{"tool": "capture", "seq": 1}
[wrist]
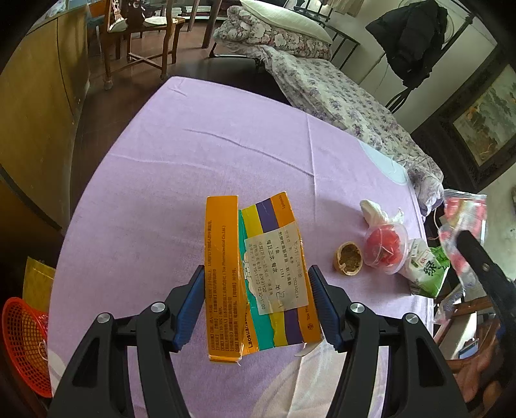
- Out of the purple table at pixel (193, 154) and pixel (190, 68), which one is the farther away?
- Pixel (190, 68).
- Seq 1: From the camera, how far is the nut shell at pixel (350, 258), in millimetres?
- 172 mm.
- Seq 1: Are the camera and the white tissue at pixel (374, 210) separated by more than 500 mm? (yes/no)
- No.
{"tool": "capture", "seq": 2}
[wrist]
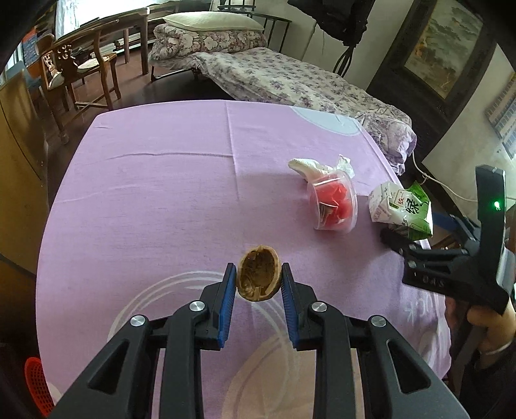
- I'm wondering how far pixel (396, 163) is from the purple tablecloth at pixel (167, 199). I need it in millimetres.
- 730 mm.
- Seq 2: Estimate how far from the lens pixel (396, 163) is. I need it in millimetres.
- 569 mm.
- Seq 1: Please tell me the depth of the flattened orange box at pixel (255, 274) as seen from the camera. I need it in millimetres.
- 120 mm.
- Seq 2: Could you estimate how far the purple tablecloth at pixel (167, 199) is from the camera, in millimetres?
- 166 mm.
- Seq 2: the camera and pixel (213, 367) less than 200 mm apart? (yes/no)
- Yes.
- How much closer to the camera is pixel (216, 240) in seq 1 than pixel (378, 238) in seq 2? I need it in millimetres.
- 75 mm.
